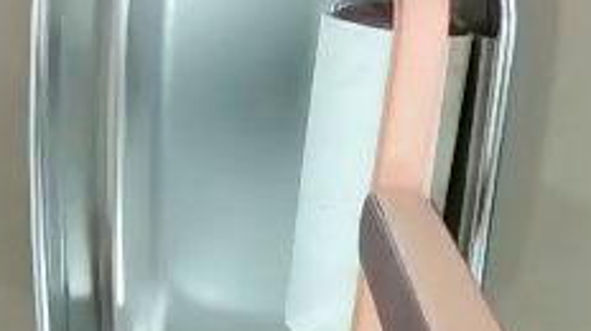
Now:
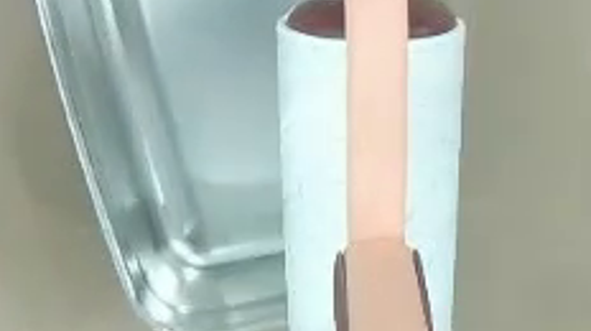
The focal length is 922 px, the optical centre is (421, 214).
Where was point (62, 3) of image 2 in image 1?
[66, 21]
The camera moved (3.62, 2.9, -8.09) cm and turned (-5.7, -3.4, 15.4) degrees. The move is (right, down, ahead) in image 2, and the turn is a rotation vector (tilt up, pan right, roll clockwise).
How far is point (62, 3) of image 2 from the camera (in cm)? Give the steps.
Match in image 1: (66, 21)
Lens distortion: too large to triangulate
Depth by eye ≈ 32.4 cm
